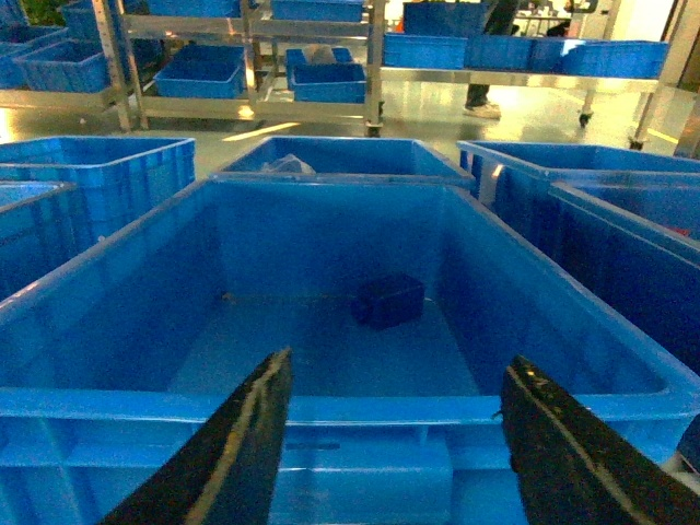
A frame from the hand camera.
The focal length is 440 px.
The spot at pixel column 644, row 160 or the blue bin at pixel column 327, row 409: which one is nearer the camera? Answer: the blue bin at pixel column 327, row 409
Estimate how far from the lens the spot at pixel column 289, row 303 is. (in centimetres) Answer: 57.6 cm
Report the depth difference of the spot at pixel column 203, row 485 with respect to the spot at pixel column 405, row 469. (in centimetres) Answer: -9.8 cm
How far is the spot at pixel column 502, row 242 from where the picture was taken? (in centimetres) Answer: 37.0 cm
